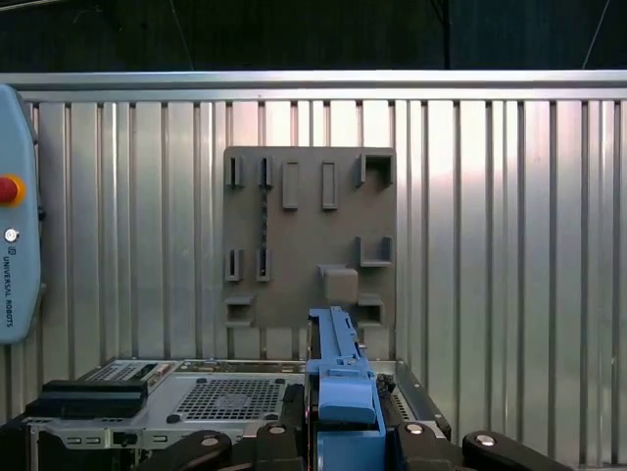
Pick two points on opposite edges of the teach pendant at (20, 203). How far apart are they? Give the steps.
Real size ≈ 27.5 cm
Edges: (20, 99), (20, 341)
Size in pixels = 341 − 99 = 242 px
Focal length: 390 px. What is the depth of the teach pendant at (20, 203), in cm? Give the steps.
Distance from the camera = focal length × real size ÷ size in pixels = 390 × 27.5 ÷ 242 = 44.3 cm
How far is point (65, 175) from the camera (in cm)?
46.9
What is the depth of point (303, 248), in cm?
46.2
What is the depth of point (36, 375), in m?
0.473
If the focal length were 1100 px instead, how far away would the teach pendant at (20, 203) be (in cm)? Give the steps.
Distance from the camera = focal length × real size ÷ size in pixels = 1100 × 27.5 ÷ 242 = 125.0 cm
